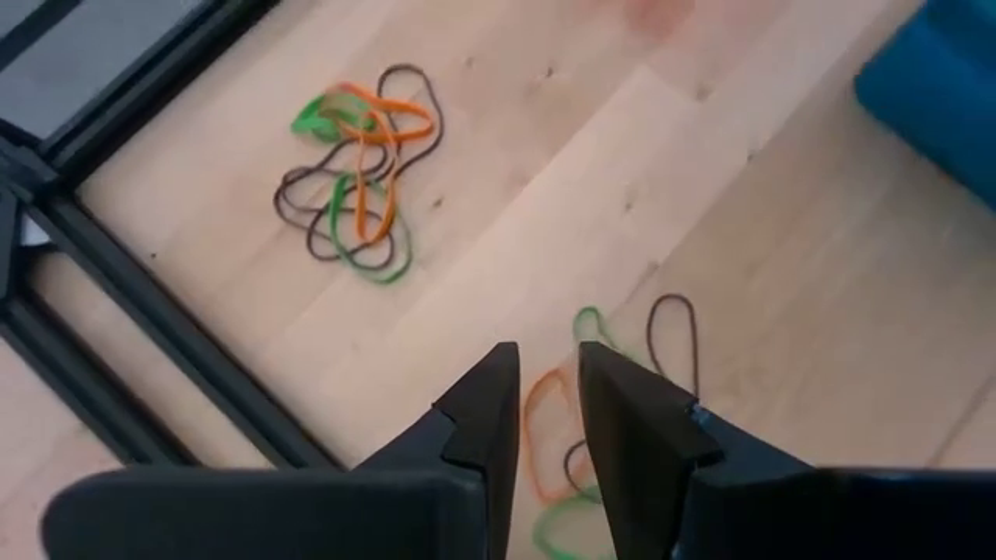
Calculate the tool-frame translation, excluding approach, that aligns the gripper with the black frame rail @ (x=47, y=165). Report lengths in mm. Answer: left: 275mm / up: 22mm
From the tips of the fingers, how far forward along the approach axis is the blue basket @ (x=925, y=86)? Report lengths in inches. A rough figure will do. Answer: about 8in
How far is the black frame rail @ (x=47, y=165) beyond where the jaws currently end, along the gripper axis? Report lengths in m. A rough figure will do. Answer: about 0.20m
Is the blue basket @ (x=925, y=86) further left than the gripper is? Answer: no
